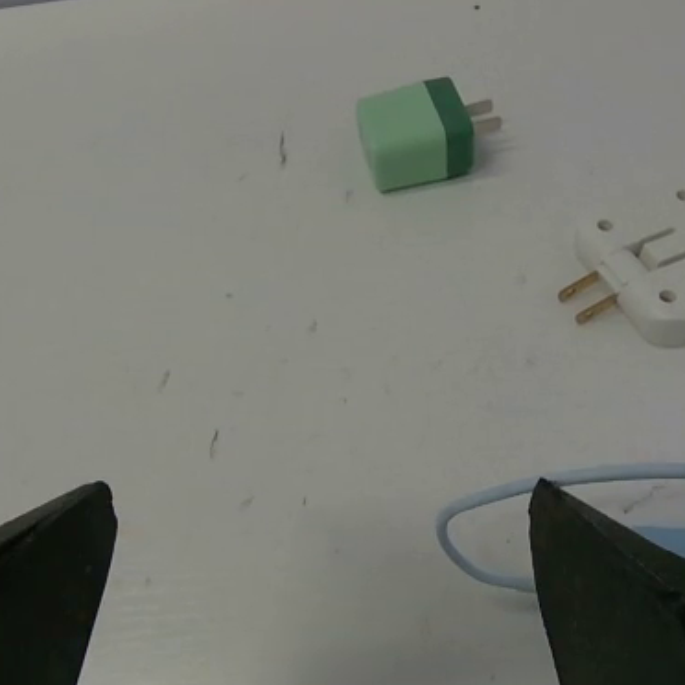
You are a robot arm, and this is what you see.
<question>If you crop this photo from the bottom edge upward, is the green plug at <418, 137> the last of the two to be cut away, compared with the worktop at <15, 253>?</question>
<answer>yes</answer>
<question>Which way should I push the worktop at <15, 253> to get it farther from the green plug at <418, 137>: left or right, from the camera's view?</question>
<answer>left</answer>
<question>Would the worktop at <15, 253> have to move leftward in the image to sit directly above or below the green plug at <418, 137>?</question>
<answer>no</answer>
